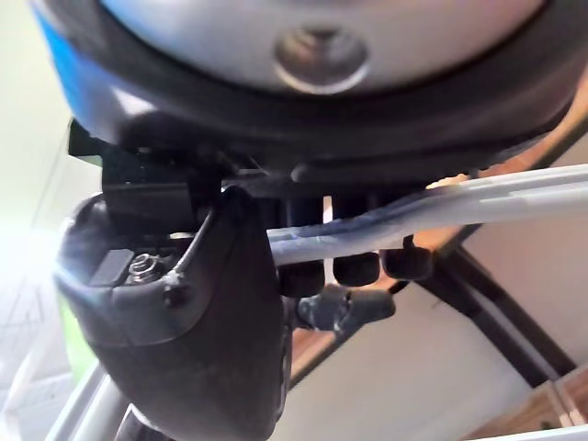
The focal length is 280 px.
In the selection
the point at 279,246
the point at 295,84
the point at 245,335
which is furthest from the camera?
the point at 279,246

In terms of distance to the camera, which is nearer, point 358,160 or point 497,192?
point 358,160

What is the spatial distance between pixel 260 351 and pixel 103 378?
0.130 metres

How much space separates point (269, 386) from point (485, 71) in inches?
3.70

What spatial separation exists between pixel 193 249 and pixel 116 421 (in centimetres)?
14.8

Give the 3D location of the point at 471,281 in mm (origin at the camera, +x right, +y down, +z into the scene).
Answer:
(400, 132, 645)

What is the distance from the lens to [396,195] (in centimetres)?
9.1

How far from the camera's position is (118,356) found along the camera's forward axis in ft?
0.189

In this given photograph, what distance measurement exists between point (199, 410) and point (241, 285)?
3.2cm

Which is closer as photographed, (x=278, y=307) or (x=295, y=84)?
(x=295, y=84)

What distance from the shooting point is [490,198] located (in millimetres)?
87

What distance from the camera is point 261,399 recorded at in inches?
3.17

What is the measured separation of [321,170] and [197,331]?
43mm

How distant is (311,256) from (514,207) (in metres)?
0.066

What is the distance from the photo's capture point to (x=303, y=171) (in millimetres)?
63

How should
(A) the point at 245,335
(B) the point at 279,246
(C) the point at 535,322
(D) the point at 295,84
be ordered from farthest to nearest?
(C) the point at 535,322, (B) the point at 279,246, (A) the point at 245,335, (D) the point at 295,84

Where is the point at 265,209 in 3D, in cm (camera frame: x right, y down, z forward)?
(-1.2, -0.5, 10.0)

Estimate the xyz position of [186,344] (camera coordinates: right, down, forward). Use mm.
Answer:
(-23, 25, 56)

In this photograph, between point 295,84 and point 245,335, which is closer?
point 295,84

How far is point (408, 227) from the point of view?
0.303ft

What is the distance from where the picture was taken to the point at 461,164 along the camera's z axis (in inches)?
2.51

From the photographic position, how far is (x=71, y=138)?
63mm

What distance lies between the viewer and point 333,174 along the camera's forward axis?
0.064m
